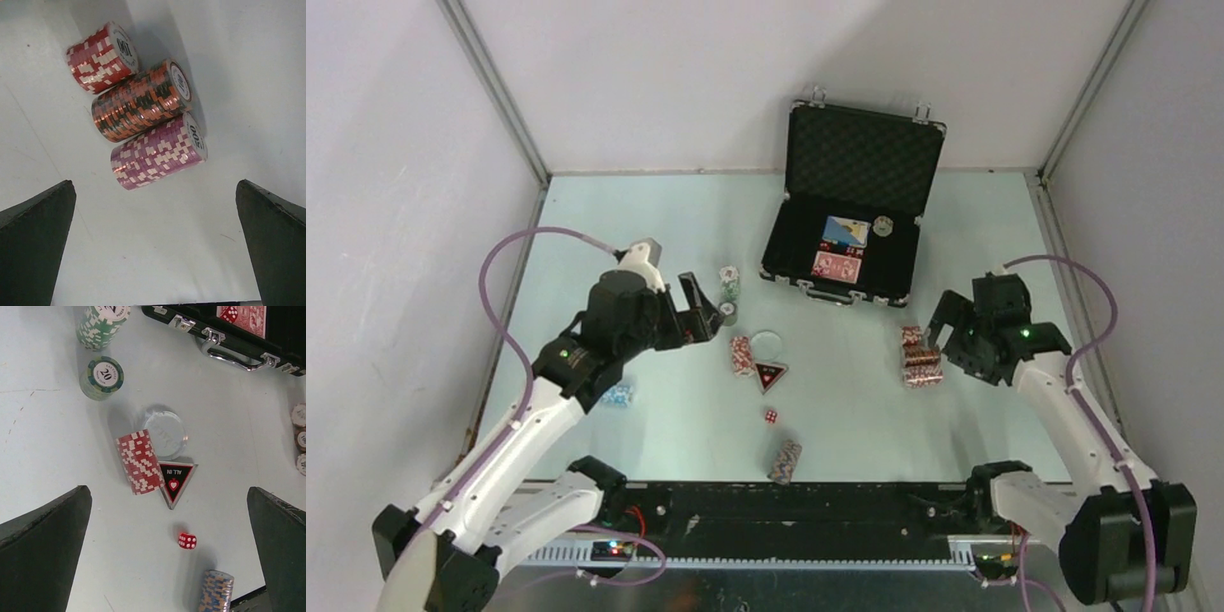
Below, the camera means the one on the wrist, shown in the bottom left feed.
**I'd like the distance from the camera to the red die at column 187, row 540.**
13.8 in.

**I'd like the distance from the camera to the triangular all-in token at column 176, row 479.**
14.0 in.

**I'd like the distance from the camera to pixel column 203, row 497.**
14.9 in.

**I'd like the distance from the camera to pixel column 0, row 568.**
2.9 in.

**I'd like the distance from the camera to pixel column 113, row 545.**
12.8 in.

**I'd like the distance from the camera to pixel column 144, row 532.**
13.4 in.

